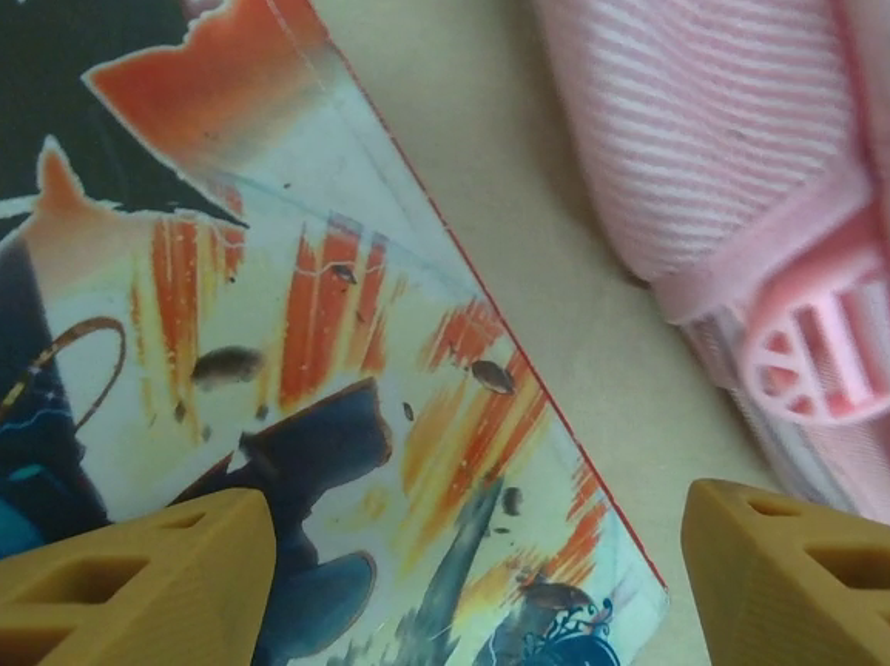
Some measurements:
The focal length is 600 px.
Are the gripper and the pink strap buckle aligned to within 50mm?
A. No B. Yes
A
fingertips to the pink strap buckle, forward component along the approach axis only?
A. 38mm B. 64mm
A
